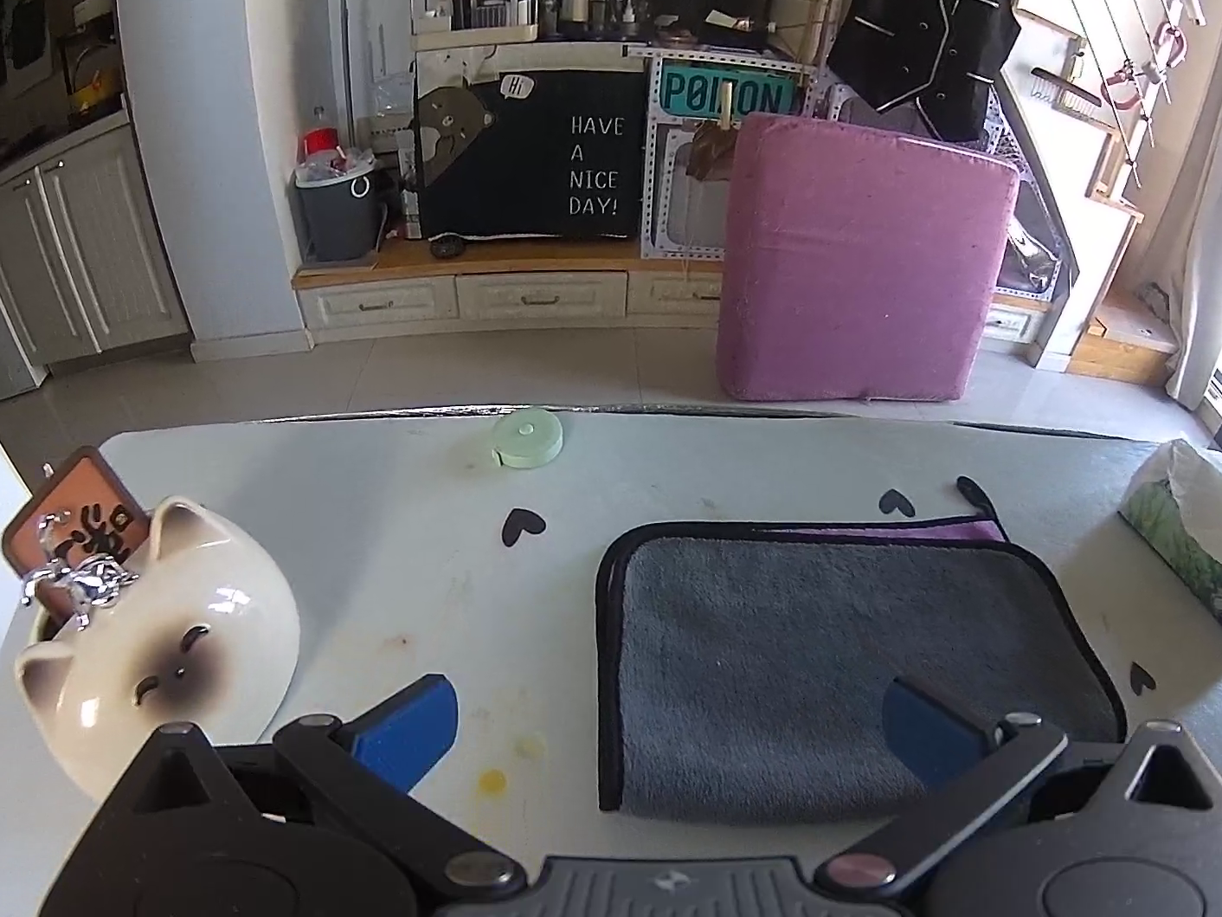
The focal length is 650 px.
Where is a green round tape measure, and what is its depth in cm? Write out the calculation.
Location: (527, 441)
Edge pixels: (491, 443), (564, 435)
Span in pixels = √((564 − 491)² + (443 − 435)²) = 73 px
Physical span ≈ 5.1 cm
Distance = focal length × physical span / span in pixels = 650 × 5.1 / 73 = 45.4 cm
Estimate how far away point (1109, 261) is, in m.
1.655
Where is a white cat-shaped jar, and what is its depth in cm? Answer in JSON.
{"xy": [153, 653], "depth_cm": 21.5}
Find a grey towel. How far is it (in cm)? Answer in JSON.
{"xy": [845, 661], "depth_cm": 34.2}
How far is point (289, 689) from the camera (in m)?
0.306
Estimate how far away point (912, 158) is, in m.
1.255
